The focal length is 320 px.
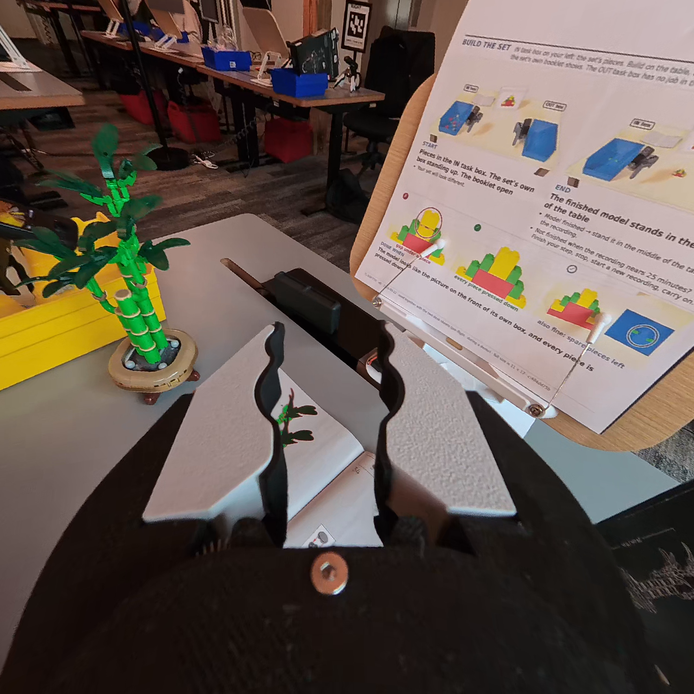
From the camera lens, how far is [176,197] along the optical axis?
7.940ft

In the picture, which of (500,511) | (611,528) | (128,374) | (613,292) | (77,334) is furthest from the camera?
(77,334)

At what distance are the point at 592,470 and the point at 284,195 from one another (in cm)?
275.8

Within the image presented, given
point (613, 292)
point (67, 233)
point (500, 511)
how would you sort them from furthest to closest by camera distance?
point (67, 233)
point (613, 292)
point (500, 511)

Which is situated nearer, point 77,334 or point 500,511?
point 500,511

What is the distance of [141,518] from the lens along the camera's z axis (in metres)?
0.060

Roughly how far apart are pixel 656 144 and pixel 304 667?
1.092 ft

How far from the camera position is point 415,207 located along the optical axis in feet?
1.114

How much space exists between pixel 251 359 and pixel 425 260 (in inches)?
10.93

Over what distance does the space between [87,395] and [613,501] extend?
0.659m

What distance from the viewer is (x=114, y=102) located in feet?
13.535

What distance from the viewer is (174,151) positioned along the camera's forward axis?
2828 mm

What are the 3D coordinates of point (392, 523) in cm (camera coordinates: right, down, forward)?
(4.6, 17.9, 32.2)

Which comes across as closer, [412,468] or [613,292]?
[412,468]

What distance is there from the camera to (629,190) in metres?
0.236

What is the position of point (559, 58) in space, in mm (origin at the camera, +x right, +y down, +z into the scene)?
(159, -217, 248)

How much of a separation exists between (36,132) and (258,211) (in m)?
2.743

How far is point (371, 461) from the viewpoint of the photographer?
0.368 metres

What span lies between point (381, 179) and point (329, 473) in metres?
0.338

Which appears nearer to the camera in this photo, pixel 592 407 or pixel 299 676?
pixel 299 676

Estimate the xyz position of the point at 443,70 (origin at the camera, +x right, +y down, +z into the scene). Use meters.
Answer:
(0.086, -0.251, 0.296)

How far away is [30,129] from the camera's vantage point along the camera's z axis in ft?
10.099

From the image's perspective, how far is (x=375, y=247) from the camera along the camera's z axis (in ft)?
1.225
